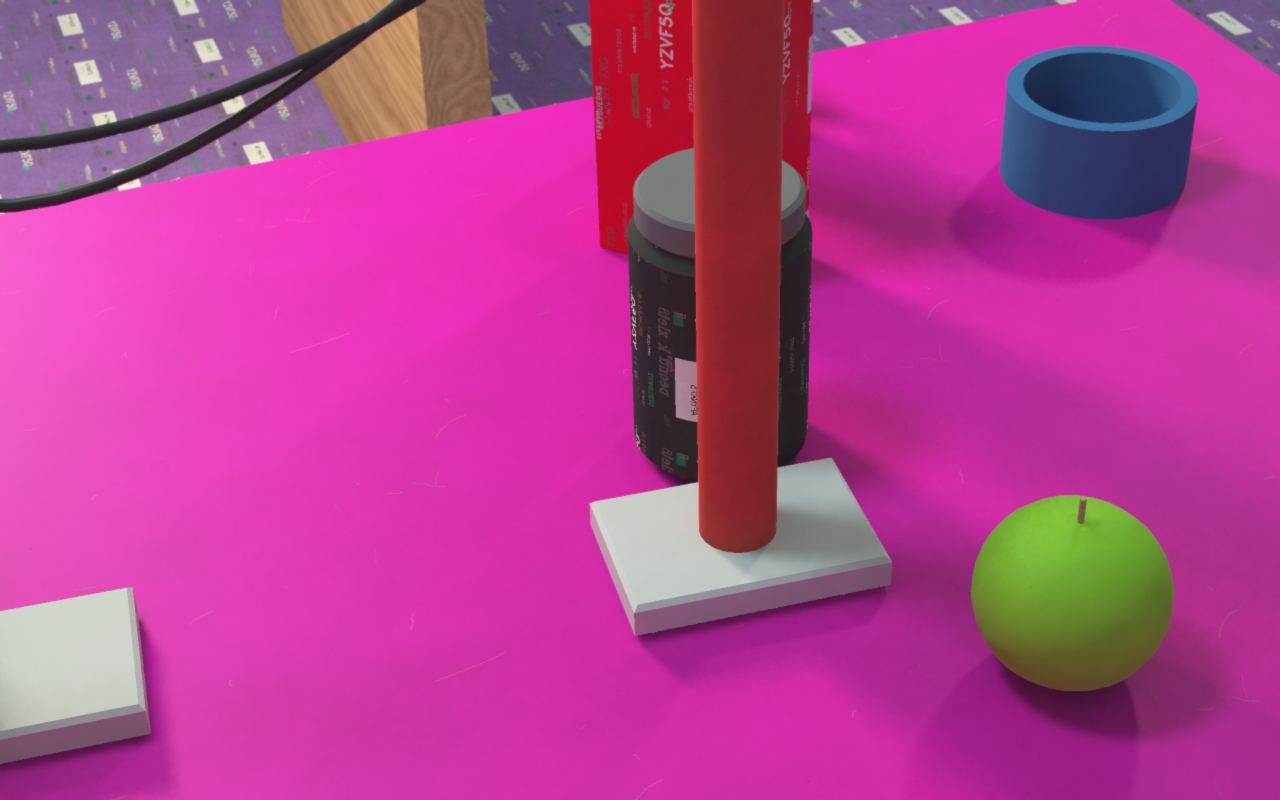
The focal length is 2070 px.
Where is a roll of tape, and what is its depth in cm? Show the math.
Position in the image: (1092, 152)
Endpoints: (1003, 124), (1191, 140)
Size in the image = √((1191 − 1003)² + (140 − 124)²) = 189 px
Actual size ≈ 9.0 cm
Depth = focal length × actual size ÷ size in the image = 2070 × 9.0 ÷ 189 = 98.6 cm
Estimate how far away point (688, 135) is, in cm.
93.0
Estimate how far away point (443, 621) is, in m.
0.775
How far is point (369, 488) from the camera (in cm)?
84.3
